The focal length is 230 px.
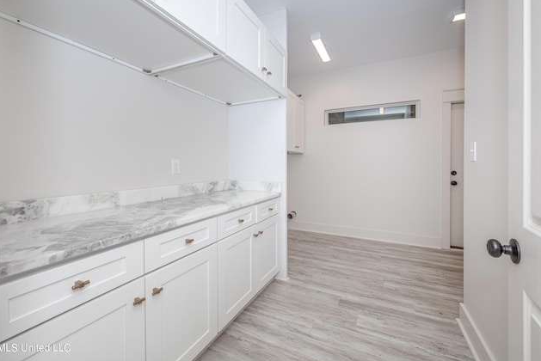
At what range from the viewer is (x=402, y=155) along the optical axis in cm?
317

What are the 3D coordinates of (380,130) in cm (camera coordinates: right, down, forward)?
(159, -73, 328)

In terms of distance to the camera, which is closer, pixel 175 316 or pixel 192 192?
pixel 175 316

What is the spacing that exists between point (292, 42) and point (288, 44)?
67 millimetres

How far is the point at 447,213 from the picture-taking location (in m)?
2.99

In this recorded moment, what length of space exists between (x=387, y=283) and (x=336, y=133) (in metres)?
2.21

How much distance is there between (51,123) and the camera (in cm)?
111

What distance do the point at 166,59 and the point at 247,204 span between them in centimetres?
104

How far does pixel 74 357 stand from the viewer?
713mm

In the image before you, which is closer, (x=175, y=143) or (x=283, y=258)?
(x=175, y=143)

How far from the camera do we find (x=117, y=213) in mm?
1179

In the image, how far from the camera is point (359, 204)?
345 centimetres

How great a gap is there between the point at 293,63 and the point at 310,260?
2.70 meters

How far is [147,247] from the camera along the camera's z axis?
921 mm

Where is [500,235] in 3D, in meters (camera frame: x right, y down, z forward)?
(1.14, 0.27, 1.12)

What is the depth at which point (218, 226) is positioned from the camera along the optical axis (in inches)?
52.1

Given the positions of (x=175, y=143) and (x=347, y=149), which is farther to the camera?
(x=347, y=149)

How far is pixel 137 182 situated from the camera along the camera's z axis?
1494mm

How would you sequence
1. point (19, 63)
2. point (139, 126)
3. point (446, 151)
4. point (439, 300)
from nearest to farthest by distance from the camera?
point (19, 63) < point (139, 126) < point (439, 300) < point (446, 151)

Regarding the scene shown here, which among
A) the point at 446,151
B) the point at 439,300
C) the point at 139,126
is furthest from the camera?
the point at 446,151

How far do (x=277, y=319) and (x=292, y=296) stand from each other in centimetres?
32

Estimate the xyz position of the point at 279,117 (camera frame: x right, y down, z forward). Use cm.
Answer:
(9, -59, 213)

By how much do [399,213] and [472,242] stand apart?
1882 mm
